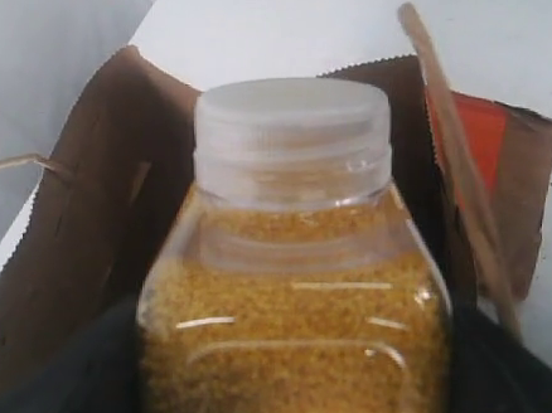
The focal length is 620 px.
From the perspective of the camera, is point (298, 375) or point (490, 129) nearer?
point (298, 375)

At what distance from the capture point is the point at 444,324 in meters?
0.107

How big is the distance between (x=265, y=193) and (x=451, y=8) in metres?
0.593

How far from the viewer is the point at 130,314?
107 millimetres

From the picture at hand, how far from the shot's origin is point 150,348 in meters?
0.103

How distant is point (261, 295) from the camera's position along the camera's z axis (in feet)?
0.316

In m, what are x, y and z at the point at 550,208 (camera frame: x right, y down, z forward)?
(0.209, 0.001, 0.474)

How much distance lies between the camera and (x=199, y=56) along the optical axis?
2.360 ft

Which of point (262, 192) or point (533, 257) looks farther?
point (533, 257)

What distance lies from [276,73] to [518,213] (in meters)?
0.375

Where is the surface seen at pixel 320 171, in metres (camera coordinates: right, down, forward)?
(0.008, -0.006, 0.105)

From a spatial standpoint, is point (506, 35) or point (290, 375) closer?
point (290, 375)

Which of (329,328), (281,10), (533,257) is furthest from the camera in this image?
(281,10)

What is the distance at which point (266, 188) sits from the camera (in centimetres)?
10.5

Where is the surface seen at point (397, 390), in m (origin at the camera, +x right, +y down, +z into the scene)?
(0.019, 0.029, 0.099)

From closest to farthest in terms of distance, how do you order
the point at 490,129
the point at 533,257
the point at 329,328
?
1. the point at 329,328
2. the point at 490,129
3. the point at 533,257

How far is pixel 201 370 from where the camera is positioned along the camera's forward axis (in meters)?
0.098

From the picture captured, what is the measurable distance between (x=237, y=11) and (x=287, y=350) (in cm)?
69.9

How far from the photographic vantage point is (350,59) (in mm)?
636

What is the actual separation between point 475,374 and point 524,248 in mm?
309

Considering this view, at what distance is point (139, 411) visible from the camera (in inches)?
4.42

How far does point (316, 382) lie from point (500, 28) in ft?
1.891
